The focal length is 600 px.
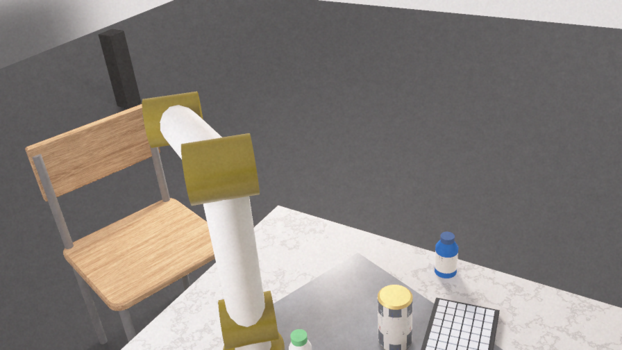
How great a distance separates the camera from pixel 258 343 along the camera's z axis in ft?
3.625

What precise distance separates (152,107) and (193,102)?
0.237ft

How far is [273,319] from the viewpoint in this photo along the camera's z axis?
1.076 meters

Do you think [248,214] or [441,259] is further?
[441,259]

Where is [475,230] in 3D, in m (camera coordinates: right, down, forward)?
(0.743, 0.252, 2.684)

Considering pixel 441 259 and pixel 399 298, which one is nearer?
pixel 399 298

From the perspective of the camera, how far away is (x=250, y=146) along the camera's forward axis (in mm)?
835

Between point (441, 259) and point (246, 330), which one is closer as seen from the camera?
point (246, 330)

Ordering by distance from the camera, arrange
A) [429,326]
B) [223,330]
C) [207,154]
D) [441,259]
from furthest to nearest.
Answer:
[441,259] → [429,326] → [223,330] → [207,154]

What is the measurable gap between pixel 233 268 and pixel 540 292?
69.3 cm

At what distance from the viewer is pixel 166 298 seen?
8.052 feet

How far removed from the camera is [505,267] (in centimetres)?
246.6

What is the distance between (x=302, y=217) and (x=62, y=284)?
1.504m

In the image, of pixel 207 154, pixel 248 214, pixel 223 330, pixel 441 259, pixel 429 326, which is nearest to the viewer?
pixel 207 154

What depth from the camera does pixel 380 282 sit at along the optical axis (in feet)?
4.368

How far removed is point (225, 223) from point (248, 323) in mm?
259

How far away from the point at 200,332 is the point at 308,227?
410 millimetres

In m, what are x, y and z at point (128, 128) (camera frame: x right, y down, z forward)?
(-0.621, -0.157, 2.028)

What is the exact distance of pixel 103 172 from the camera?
2.022 metres

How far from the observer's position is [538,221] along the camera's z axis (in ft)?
8.880

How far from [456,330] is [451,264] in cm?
17.2

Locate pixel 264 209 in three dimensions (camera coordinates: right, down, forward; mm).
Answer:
(-232, 170, 2953)

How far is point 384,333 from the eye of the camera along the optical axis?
1.140 metres
